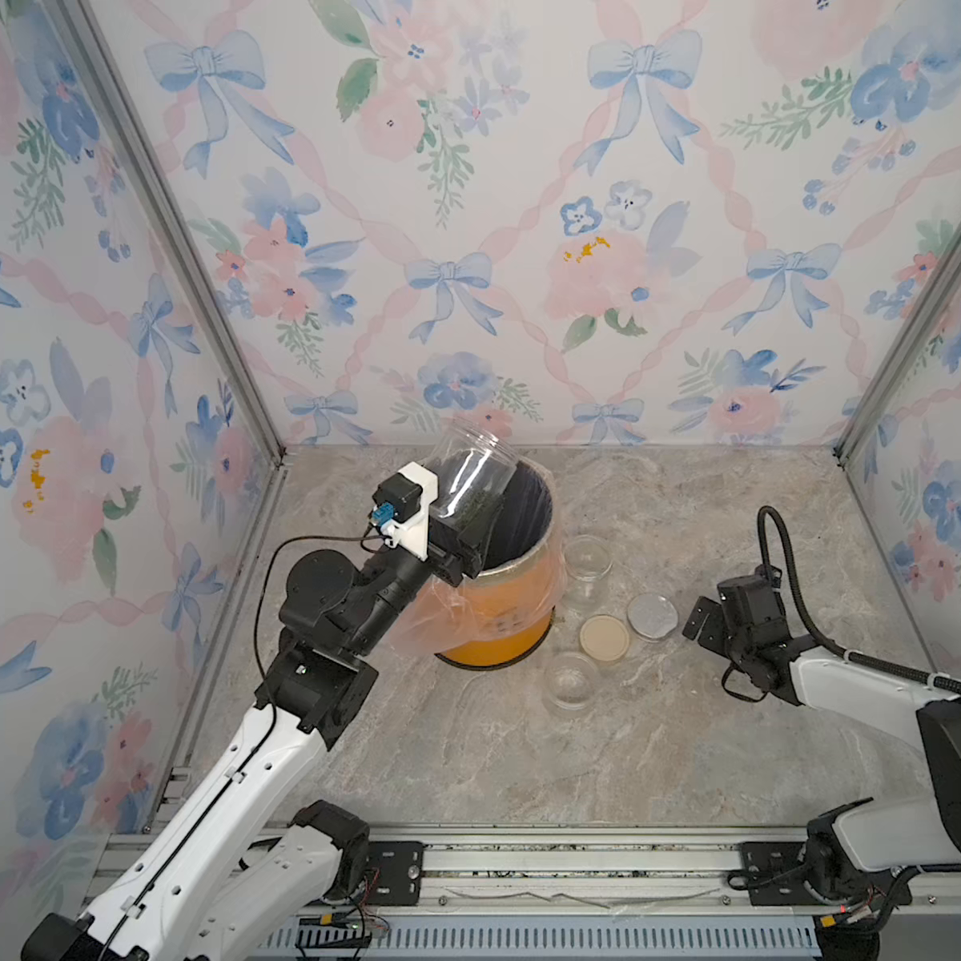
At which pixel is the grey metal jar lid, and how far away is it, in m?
(652, 617), 0.990 m
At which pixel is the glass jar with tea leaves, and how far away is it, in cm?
(588, 560), 94.2 cm
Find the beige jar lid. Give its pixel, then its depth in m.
(604, 638), 0.954 m
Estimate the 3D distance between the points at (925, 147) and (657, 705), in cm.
87.9
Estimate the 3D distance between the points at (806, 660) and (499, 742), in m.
0.44
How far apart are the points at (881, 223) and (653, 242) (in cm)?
34.4
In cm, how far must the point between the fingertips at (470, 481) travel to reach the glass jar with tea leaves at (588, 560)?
36.0
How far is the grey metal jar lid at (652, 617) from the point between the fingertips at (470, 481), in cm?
48.9
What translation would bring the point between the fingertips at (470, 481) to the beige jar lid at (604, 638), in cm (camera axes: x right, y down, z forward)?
18.3, 23.5, 31.8
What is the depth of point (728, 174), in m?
0.87
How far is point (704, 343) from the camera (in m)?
1.08
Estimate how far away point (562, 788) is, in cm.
82.9
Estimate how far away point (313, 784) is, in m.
0.83
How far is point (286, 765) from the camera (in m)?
0.48
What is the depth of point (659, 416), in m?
1.23
